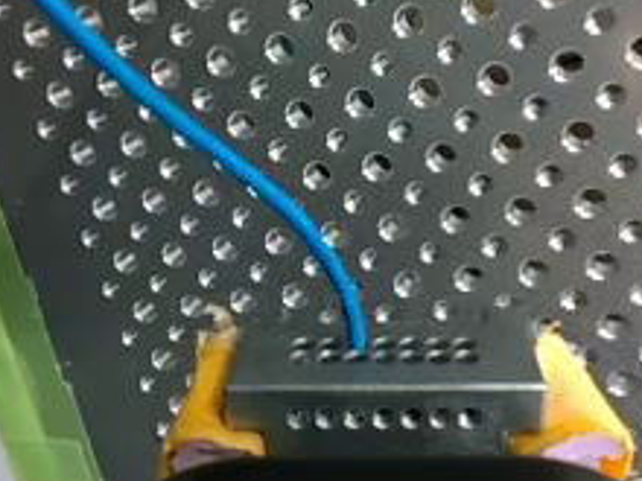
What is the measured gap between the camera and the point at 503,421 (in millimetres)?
112

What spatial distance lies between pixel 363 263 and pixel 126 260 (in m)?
0.09

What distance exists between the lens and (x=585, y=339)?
265 mm

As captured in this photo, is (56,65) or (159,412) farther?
(159,412)

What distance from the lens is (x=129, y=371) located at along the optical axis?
0.33m

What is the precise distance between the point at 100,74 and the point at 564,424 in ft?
0.70

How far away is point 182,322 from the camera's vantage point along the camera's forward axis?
0.31m

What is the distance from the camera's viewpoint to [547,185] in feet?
0.82

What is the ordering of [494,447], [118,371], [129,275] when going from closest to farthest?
[494,447] < [129,275] < [118,371]

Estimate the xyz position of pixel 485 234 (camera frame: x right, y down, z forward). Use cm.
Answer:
(4.9, -0.2, 26.1)

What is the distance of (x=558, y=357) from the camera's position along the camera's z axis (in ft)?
0.40

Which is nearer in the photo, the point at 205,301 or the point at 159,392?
the point at 205,301

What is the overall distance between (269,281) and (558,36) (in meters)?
0.12

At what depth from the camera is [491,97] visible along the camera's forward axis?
0.799 ft

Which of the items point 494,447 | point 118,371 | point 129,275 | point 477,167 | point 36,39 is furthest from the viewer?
point 118,371

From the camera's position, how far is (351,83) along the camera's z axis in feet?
0.84

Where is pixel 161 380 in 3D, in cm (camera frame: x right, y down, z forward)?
(-5.9, 5.2, 32.8)

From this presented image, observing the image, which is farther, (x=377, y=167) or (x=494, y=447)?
(x=377, y=167)

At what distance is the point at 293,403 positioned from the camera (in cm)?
11.2

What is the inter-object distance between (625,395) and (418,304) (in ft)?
0.23

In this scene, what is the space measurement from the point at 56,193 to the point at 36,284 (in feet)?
0.13

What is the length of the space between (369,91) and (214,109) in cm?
5.0

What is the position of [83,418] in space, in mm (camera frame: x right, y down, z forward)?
(-93, 70, 350)
